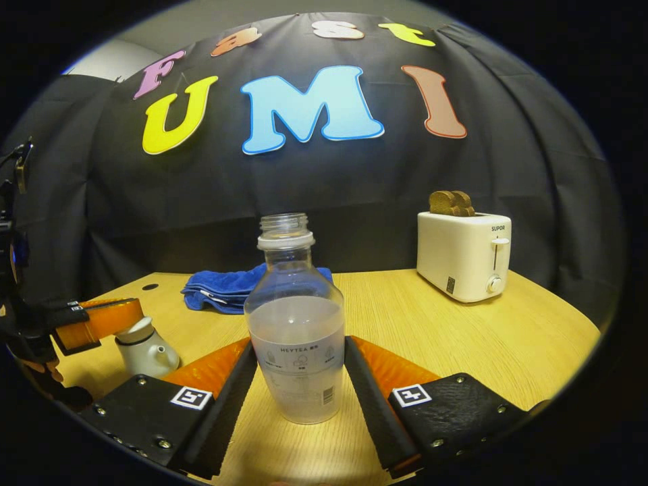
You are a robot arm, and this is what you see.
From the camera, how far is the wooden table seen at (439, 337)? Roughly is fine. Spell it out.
Nine inches

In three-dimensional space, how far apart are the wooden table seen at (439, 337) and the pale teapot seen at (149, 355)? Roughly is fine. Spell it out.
Thirteen inches

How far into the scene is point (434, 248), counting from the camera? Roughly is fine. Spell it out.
Fourteen inches

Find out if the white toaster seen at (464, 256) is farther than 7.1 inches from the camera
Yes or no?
Yes

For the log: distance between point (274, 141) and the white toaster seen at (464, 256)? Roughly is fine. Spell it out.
Eighteen inches

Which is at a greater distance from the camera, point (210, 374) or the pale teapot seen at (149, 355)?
The pale teapot seen at (149, 355)

